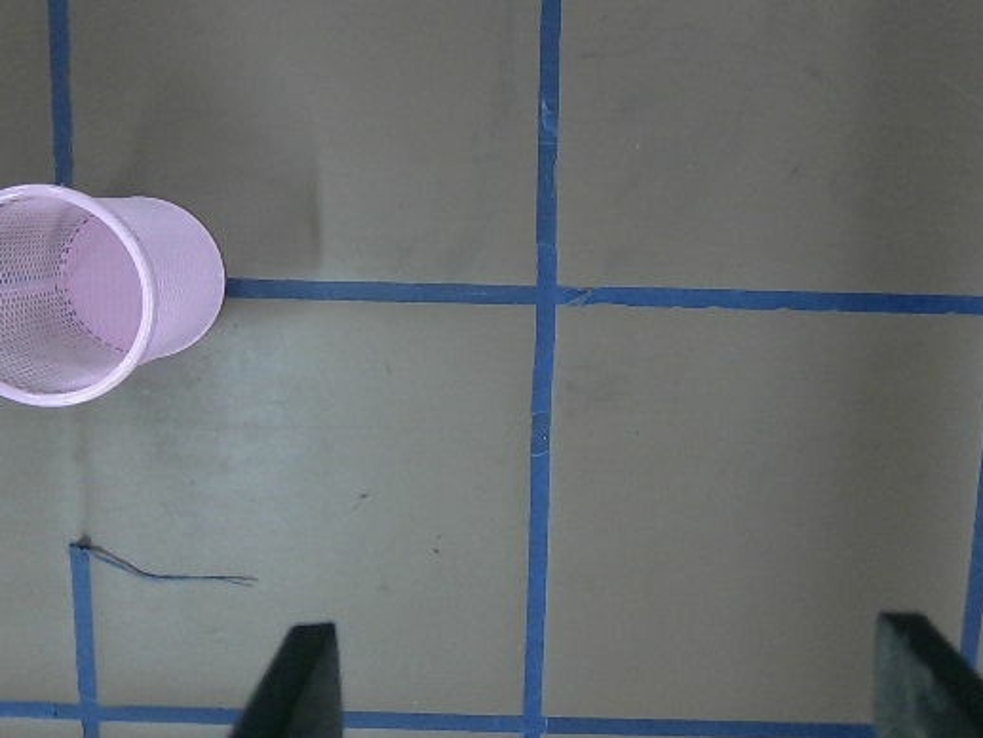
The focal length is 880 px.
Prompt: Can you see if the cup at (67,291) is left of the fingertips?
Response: yes

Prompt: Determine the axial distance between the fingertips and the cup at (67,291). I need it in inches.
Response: ~11.6 in

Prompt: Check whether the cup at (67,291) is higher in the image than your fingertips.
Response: yes

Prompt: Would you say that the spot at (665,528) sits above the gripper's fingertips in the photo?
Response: yes

